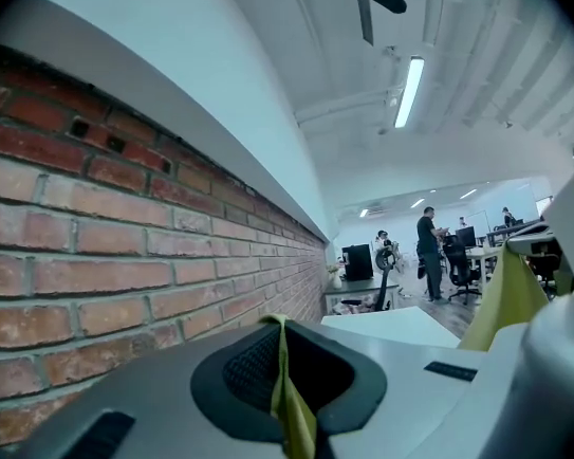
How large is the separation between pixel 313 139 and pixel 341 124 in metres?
0.514

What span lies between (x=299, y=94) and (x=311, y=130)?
644mm

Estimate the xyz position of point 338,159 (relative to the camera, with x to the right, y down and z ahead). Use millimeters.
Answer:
(1093, -1492, 3194)

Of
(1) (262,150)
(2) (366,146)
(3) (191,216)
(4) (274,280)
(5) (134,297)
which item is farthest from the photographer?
(2) (366,146)

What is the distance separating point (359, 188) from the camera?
3022mm

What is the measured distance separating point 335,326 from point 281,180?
766 millimetres

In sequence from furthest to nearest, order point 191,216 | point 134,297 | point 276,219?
1. point 276,219
2. point 191,216
3. point 134,297

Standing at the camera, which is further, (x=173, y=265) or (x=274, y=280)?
(x=274, y=280)

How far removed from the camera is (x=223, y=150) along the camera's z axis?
0.357m

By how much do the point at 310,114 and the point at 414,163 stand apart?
258.7 centimetres

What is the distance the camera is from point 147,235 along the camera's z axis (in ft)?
0.740

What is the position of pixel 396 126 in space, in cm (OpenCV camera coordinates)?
(163.2, -155.4, 192.5)

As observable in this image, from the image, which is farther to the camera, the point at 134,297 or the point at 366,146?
the point at 366,146

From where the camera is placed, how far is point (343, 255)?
213.0cm

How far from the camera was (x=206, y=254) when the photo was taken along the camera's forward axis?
35.4 cm

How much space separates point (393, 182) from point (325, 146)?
60.40 inches

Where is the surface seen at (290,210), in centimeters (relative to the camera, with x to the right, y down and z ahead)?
(1.8, -10.4, 89.4)

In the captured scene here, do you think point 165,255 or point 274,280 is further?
point 274,280

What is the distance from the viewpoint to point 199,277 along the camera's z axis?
31.6 cm

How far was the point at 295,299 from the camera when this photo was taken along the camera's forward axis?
895 millimetres

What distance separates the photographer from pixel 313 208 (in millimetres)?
1339

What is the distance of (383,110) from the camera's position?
189.3cm

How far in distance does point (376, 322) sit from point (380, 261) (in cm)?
50.9
